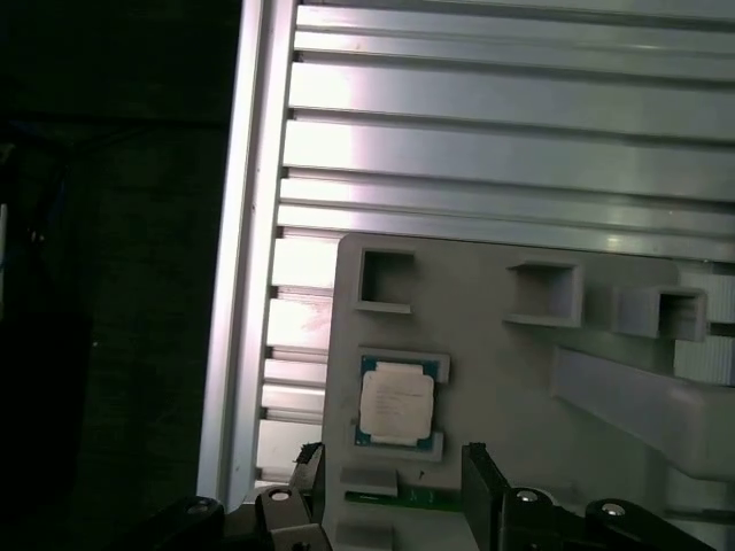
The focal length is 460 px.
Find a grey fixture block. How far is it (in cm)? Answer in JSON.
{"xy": [549, 284], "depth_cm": 28.3}
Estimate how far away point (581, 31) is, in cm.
29.8
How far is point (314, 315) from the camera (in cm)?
29.9
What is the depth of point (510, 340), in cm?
28.7
